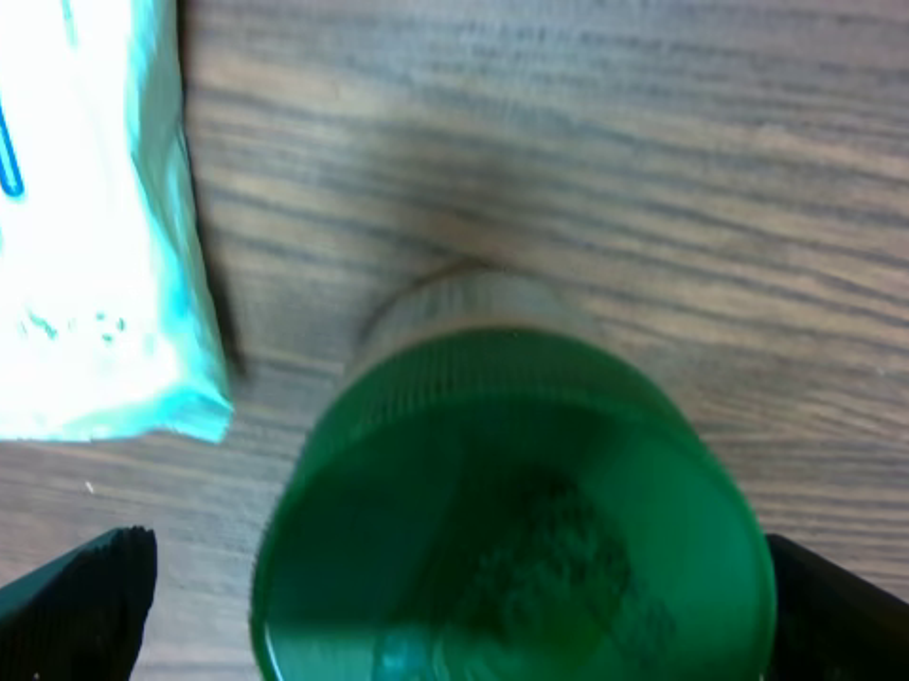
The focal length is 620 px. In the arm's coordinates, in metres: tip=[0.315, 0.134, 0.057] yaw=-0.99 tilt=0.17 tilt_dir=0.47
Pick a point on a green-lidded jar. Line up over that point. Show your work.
Green-lidded jar: at (514, 540)
Going straight down, the gripper lands at: (449, 563)
Offset right in the picture ≈ 0.008 m
Offset up in the picture ≈ 0.019 m
Picture right, in the arm's axes = (cos(yaw), sin(yaw)) = (cos(-0.99), sin(-0.99)) = (0.549, -0.836)
Picture up, in the arm's axes = (-sin(yaw), cos(yaw)) = (0.836, 0.549)
Move = offset right · picture right + offset up · picture up = 0.008 · (0.549, -0.836) + 0.019 · (0.836, 0.549) = (0.020, 0.004) m
New position = tip + move = (0.315, 0.134) + (0.020, 0.004) = (0.335, 0.138) m
Distance to move = √(0.020² + 0.004²) = 0.02040 m
Lined up to begin with (within 0.02 m)? 0.02040 ≥ 0.02, so no
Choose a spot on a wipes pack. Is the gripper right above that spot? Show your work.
Wipes pack: at (25, 244)
Going straight down, the gripper lands at: (449, 563)
Offset right in the picture ≈ -0.089 m
Offset up in the picture ≈ 0.044 m
Picture right, in the arm's axes = (cos(yaw), sin(yaw)) = (cos(-0.99), sin(-0.99)) = (0.549, -0.836)
Picture up, in the arm's axes = (-sin(yaw), cos(yaw)) = (0.836, 0.549)
Move = offset right · picture right + offset up · picture up = -0.089 · (0.549, -0.836) + 0.044 · (0.836, 0.549) = (-0.012, 0.099) m
New position = tip + move = (0.315, 0.134) + (-0.012, 0.099) = (0.303, 0.233) m
Distance to move = √((-0.012)² + 0.099²) = 0.100 m
Lined up (within 0.02 m)? 0.100 ≥ 0.02, so no
